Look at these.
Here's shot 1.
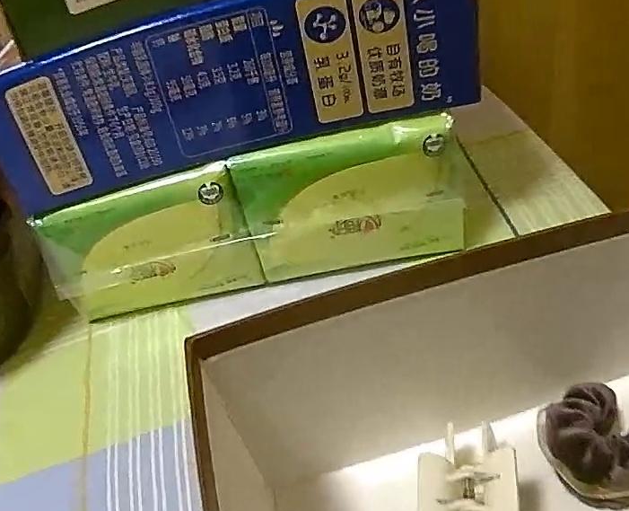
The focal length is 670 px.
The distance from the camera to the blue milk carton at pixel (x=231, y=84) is thirty-four centimetres.
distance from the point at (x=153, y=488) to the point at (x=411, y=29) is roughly twenty-seven centimetres
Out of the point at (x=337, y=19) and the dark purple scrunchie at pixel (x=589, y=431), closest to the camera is the dark purple scrunchie at pixel (x=589, y=431).
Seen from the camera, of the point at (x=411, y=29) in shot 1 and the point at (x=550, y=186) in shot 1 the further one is the point at (x=550, y=186) in shot 1.
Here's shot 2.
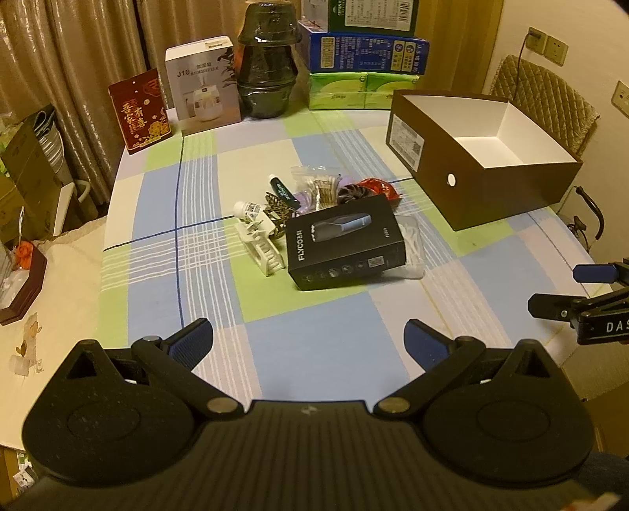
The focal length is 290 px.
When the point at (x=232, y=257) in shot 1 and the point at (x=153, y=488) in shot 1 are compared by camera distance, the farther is the point at (x=232, y=257) in shot 1.
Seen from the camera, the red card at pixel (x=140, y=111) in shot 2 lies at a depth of forty-four centimetres.
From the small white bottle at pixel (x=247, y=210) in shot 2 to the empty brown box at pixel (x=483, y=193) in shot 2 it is thirty-two centimetres.
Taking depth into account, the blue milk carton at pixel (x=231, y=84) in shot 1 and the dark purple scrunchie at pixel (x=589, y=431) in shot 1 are twenty-four centimetres apart.
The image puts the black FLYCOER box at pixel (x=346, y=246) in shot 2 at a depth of twenty-nine centimetres.
